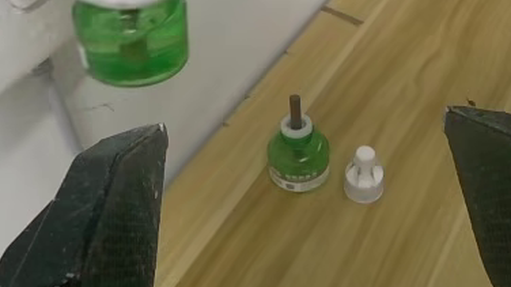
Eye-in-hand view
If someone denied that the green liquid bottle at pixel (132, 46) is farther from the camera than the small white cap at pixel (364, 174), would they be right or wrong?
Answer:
right
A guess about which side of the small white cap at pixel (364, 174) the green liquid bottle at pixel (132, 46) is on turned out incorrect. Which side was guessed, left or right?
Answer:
right
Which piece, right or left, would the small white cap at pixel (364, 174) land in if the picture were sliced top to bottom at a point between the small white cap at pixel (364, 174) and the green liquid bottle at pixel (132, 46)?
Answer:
right
